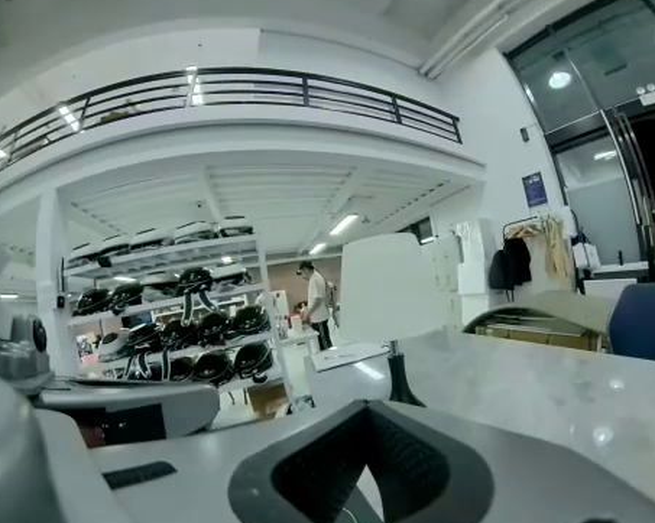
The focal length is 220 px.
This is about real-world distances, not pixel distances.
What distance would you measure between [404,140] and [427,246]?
2.043m

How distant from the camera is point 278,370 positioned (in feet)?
6.111

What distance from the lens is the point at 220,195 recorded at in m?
3.136

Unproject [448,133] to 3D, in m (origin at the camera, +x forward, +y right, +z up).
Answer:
(3.105, 1.914, 2.216)

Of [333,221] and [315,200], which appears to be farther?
[333,221]

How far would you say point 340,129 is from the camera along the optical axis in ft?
7.211

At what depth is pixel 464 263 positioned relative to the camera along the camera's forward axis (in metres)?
2.971

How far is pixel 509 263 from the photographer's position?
2318 mm

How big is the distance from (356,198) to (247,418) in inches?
147.91

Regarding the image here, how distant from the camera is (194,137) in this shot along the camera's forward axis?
5.872 ft

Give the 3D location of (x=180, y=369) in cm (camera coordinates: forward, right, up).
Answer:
(170.5, -137.6, -91.3)

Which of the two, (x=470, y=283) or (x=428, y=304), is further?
(x=470, y=283)

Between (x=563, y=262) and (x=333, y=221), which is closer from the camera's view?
(x=563, y=262)

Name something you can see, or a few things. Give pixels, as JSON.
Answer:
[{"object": "marble worktop", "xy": [592, 395]}]

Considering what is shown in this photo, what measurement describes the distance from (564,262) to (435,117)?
2.907 m

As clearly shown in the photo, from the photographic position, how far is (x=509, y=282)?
7.493 feet

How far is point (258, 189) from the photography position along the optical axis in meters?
3.219

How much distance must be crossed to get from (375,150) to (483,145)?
6.865 feet
